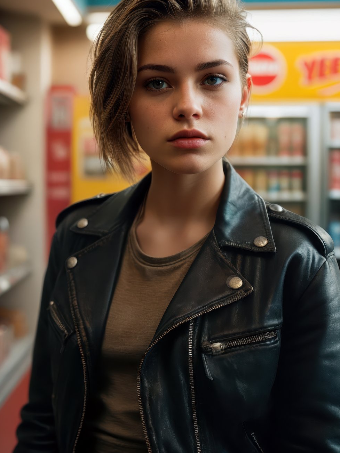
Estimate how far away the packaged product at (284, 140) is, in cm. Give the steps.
Opposite edges: (284, 120), (284, 156)
Real size ≈ 28.9 cm
Apparent size = 156 − 120 = 36 px
Focal length ≈ 460 px
Distance from the camera = focal length × real size ÷ apparent size = 460 × 28.9 ÷ 36 = 369.3 cm
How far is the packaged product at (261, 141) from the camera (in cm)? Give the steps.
Opposite edges: (260, 122), (260, 156)
Real size ≈ 27.1 cm
Apparent size = 156 − 122 = 34 px
Distance from the camera = focal length × real size ÷ apparent size = 460 × 27.1 ÷ 34 = 366.6 cm
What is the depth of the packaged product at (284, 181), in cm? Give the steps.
Opposite edges: (284, 169), (284, 191)
Real size ≈ 18.3 cm
Apparent size = 191 − 169 = 22 px
Distance from the camera = focal length × real size ÷ apparent size = 460 × 18.3 ÷ 22 = 382.6 cm
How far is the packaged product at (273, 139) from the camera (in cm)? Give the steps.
Opposite edges: (272, 119), (272, 155)
Real size ≈ 29.4 cm
Apparent size = 155 − 119 = 36 px
Distance from the camera = focal length × real size ÷ apparent size = 460 × 29.4 ÷ 36 = 375.7 cm
